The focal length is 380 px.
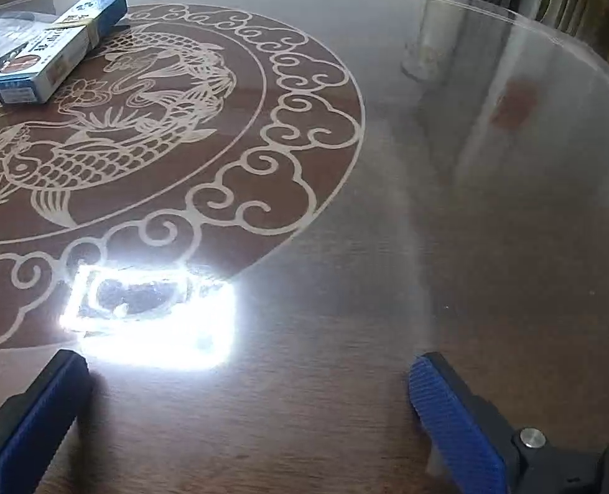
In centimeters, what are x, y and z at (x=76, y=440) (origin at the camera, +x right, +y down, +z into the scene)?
(-6.7, 6.0, 9.0)

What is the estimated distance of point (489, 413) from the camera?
79 mm

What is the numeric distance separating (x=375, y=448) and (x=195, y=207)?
4.35 inches

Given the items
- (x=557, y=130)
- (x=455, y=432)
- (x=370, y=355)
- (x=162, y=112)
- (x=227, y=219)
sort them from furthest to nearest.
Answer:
(x=557, y=130) → (x=162, y=112) → (x=227, y=219) → (x=370, y=355) → (x=455, y=432)

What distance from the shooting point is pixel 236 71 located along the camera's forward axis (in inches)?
8.44

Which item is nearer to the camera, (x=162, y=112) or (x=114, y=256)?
(x=114, y=256)

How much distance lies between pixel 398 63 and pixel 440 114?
0.207 feet

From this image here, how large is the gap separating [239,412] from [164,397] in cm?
2.3

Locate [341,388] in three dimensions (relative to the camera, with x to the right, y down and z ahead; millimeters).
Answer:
(13, 44, 114)

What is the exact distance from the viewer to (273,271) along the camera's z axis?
13.5 cm

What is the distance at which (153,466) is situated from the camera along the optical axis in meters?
0.091

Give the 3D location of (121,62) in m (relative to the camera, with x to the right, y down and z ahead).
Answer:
(-0.119, -0.126, 0.216)

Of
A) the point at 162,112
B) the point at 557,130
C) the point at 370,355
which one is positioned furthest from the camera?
the point at 557,130

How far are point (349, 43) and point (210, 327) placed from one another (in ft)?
0.762

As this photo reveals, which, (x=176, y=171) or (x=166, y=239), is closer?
(x=166, y=239)

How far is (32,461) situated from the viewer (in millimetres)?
61

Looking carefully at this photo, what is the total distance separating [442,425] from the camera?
90 millimetres

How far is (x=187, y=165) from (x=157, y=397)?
0.101 m

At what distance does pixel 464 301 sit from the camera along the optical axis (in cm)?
13.7

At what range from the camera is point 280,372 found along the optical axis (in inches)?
4.50

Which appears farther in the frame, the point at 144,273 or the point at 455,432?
the point at 144,273

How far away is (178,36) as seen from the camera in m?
0.242

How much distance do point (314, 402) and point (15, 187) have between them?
0.535 ft
